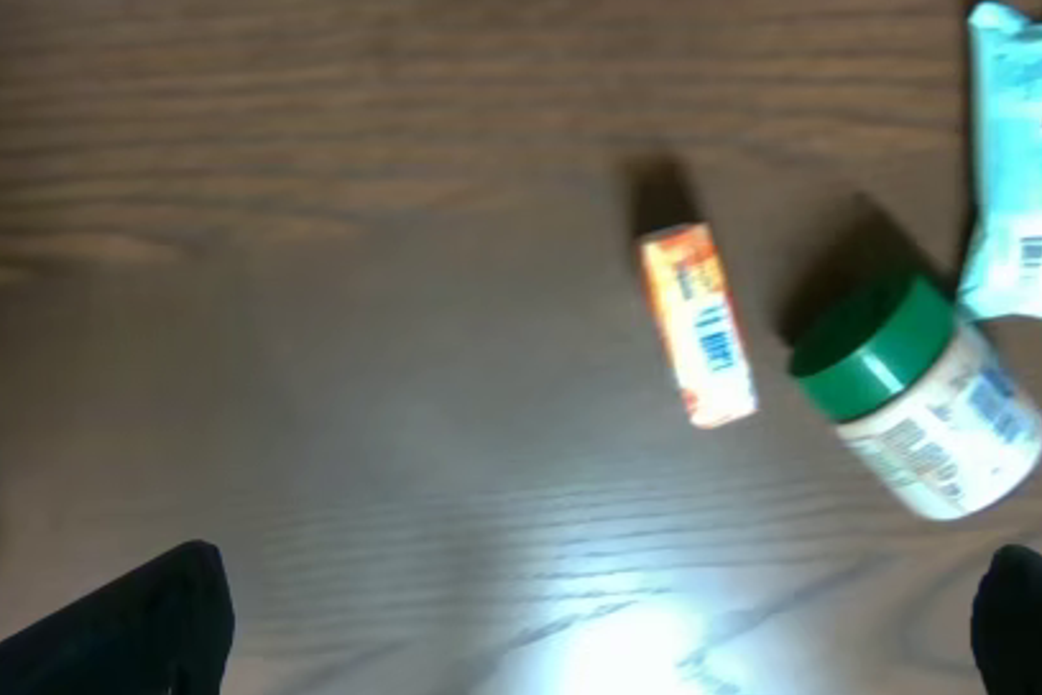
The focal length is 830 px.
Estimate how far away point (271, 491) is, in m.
0.353
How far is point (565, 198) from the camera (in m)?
0.352
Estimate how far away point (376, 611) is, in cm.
36.2
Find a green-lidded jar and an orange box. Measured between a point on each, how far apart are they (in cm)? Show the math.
Green-lidded jar: at (900, 374), depth ≈ 30.2 cm
Orange box: at (688, 295), depth ≈ 30.7 cm
Gap in the image plane ≈ 8.2 cm
Depth gap = 30.7 - 30.2 = 0.5 cm
Distance = √(gap in the image plane² + depth gap²) = √(8.2² + 0.5²) = 8.2 cm
